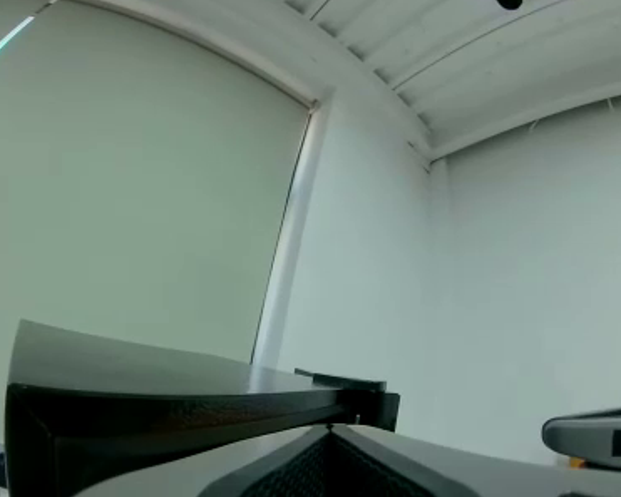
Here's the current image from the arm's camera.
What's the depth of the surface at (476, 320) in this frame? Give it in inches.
48.6
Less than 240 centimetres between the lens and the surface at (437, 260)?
yes
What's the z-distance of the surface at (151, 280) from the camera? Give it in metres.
0.849
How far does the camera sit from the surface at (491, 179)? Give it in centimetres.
149.0
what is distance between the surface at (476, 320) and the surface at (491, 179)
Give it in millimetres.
959
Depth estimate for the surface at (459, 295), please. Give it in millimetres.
1368
